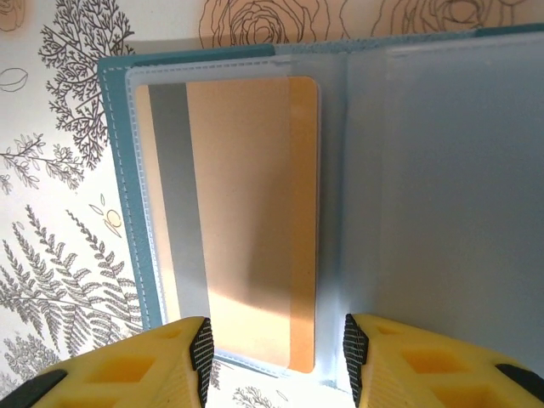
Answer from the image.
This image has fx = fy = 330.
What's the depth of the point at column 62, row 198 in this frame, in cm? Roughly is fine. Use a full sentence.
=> Relative to the camera, the point at column 62, row 198 sits at a depth of 14 centimetres.
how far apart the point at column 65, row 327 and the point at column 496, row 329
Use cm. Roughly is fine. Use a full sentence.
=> distance from the point at column 65, row 327 to the point at column 496, row 329 is roughly 19 centimetres
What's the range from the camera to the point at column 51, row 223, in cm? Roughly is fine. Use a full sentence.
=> The camera is separated from the point at column 51, row 223 by 15 centimetres.
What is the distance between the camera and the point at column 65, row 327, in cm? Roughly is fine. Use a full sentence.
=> The point at column 65, row 327 sits 17 centimetres from the camera.
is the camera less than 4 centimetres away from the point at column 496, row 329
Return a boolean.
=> False
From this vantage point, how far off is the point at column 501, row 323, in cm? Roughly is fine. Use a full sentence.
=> In camera coordinates, the point at column 501, row 323 has a depth of 7 centimetres.
